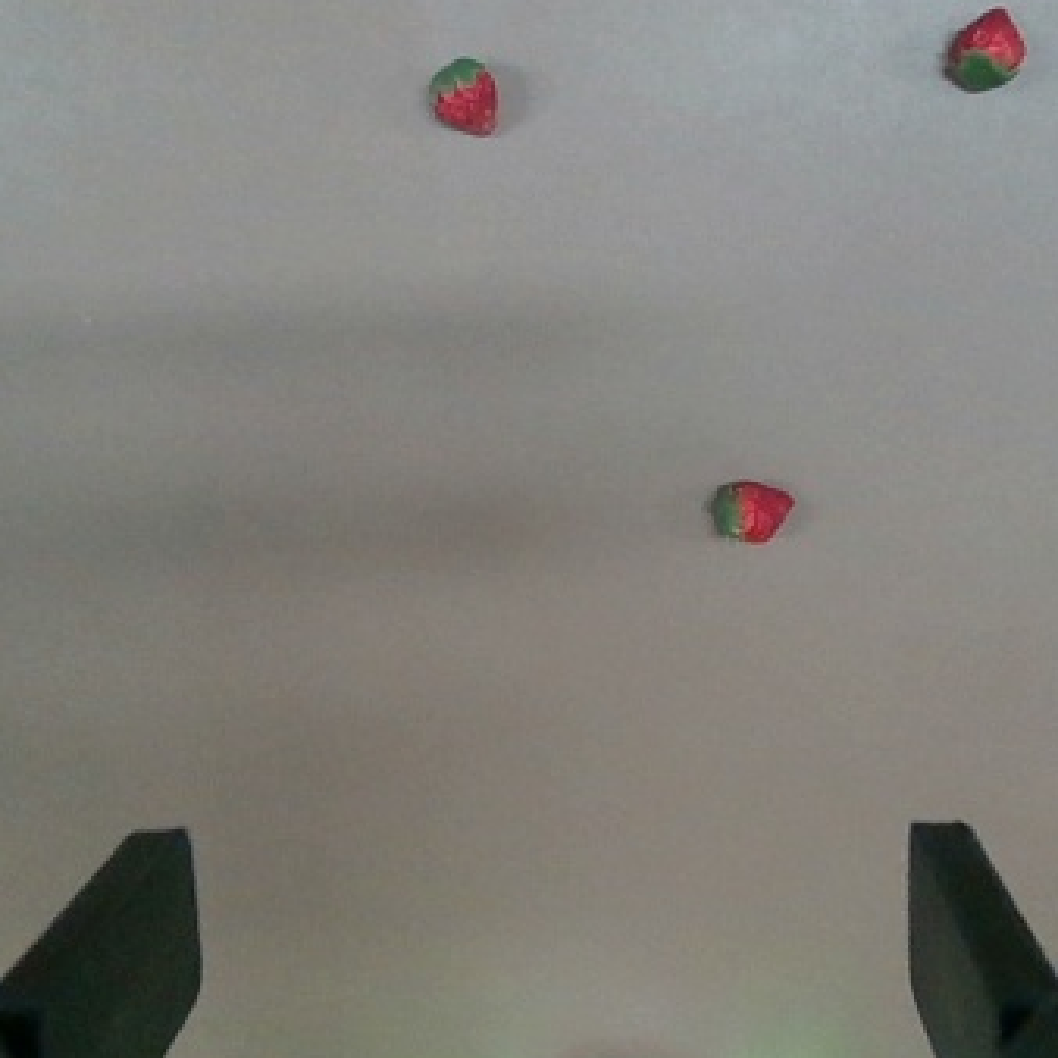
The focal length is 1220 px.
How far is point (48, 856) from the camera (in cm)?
70.0
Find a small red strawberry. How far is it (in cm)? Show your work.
Pixel: (984, 54)
Edges: (952, 80), (1019, 29)
Size in the image = √((1019 − 952)² + (80 − 29)²) = 84 px
True size ≈ 3.7 cm
Depth = focal length × true size / size in the image = 1220 × 3.7 / 84 = 53.7 cm
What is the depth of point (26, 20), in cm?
59.3
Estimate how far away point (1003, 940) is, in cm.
11.8
